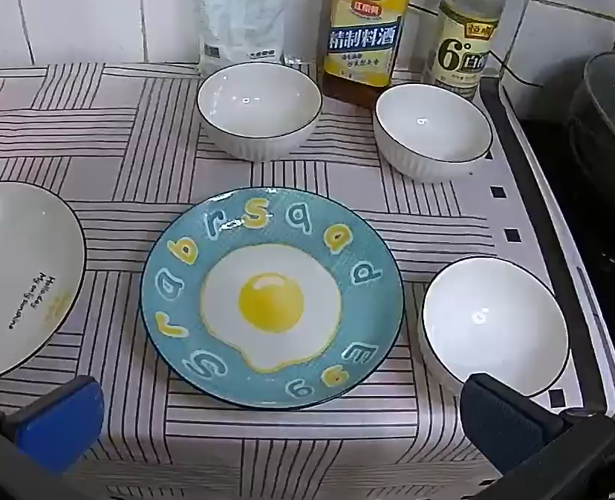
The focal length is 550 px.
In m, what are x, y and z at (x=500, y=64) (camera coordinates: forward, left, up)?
(0.644, -0.244, 0.231)

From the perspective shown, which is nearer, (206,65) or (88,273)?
(88,273)

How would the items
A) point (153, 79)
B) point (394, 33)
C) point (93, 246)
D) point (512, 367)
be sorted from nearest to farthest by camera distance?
point (512, 367) → point (93, 246) → point (394, 33) → point (153, 79)

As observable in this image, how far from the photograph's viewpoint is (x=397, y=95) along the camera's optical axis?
531 mm

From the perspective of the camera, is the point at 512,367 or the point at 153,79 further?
the point at 153,79

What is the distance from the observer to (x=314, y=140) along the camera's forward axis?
1.811ft

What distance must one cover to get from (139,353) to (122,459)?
0.085 metres

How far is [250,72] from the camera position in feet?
1.770

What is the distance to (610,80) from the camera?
54.0 cm

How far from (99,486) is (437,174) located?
1.376 ft

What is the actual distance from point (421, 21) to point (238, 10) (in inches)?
8.34

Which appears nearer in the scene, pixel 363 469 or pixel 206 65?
pixel 363 469

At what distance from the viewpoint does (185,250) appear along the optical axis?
1.406 ft

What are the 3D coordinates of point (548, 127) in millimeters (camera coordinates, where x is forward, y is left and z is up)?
(693, -327, 164)

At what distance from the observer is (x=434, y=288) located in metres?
0.391

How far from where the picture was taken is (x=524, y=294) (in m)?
0.403

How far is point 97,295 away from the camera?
42.1 centimetres

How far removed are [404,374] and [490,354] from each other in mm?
70

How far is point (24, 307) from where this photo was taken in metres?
0.406

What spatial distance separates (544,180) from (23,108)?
57.0 cm

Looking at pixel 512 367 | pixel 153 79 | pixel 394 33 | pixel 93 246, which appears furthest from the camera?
pixel 153 79

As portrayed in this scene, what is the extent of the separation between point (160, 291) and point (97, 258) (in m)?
0.080

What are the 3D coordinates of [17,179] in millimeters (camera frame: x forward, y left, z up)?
(485, 280, 68)
